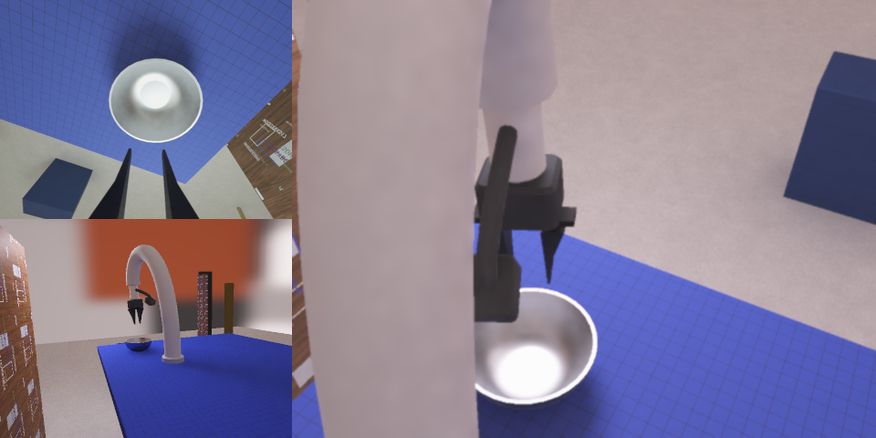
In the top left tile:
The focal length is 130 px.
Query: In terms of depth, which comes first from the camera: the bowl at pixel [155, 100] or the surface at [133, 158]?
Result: the bowl at pixel [155, 100]
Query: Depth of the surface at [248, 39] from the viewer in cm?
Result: 19.5 cm
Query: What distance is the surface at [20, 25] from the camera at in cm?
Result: 20.6 cm
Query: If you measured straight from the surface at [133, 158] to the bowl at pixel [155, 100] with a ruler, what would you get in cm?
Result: 17.1 cm
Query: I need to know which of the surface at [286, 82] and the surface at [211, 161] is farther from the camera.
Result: the surface at [211, 161]
